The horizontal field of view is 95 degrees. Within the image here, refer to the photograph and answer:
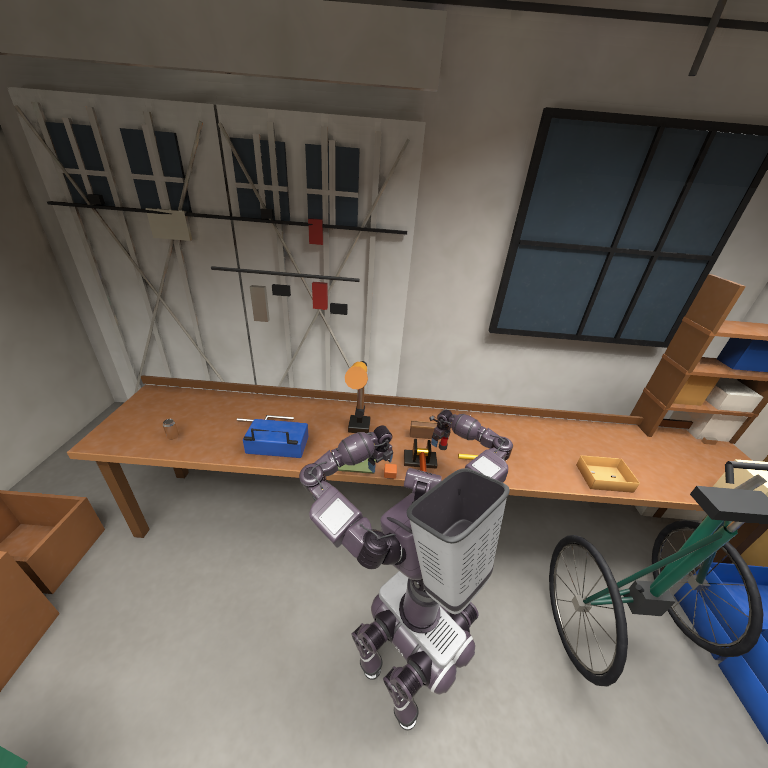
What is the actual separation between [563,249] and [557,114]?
0.858 metres

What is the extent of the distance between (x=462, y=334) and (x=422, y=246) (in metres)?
0.860

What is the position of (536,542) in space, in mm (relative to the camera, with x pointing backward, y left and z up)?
(-2703, -1174, -1220)

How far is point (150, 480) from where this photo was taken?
2938mm

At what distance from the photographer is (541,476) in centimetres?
211.0

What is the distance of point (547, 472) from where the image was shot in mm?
2142

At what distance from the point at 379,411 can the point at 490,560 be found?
1396 millimetres

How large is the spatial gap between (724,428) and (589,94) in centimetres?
244.3

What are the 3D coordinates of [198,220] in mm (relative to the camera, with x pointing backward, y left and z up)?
(-2632, 1390, 1225)

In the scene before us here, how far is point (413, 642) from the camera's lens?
5.232 feet

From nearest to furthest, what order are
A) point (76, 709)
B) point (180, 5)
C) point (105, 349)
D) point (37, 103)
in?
point (76, 709) → point (180, 5) → point (37, 103) → point (105, 349)

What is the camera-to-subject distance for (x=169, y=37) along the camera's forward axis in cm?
206.7

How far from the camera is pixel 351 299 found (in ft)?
9.534

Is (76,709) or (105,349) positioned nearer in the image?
(76,709)

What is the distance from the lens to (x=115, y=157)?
2438mm

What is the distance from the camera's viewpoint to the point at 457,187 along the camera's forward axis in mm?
2585

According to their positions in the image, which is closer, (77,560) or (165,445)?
(165,445)

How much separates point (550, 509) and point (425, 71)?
327.5 centimetres

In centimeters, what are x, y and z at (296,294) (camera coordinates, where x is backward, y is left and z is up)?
(-290.3, 72.3, 74.0)

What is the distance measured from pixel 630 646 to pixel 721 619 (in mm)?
546

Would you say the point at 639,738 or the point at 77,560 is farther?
the point at 77,560

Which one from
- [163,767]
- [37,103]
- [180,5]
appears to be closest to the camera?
[163,767]

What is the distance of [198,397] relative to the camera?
253.0cm
